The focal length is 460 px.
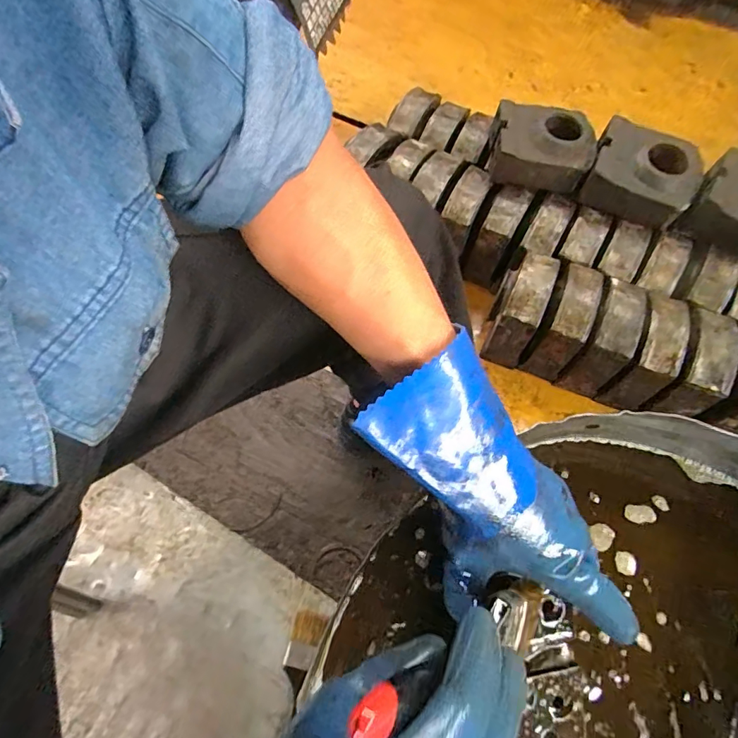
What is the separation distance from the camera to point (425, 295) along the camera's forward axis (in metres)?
0.305

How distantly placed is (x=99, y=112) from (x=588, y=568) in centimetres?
38.1

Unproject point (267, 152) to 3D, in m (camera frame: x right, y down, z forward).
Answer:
(-0.058, -0.124, 0.264)

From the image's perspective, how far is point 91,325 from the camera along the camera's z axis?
225 millimetres

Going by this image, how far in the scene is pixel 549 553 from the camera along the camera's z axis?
30.2 cm

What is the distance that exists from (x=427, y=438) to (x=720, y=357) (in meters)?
0.694

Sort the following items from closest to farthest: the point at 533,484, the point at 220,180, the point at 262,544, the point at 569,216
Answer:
the point at 220,180
the point at 533,484
the point at 262,544
the point at 569,216

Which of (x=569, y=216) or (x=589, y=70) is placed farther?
(x=589, y=70)

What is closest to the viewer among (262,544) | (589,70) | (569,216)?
(262,544)

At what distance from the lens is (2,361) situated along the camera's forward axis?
0.615 ft

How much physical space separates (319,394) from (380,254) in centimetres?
60.0

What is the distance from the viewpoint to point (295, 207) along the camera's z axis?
0.285m

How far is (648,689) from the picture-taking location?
1.325 feet

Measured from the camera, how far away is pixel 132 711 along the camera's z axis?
64.3 cm

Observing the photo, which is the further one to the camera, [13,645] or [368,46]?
[368,46]

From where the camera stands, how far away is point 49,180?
0.193m

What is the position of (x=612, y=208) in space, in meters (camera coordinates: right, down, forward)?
(0.462, -0.305, 0.873)

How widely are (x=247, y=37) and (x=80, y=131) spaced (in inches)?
4.21

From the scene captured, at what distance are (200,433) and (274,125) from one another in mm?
678

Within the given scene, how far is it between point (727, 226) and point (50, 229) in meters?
1.028

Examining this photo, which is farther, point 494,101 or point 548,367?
point 494,101

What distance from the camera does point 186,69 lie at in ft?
0.737

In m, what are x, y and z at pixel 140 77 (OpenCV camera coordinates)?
(-0.102, -0.130, 0.206)
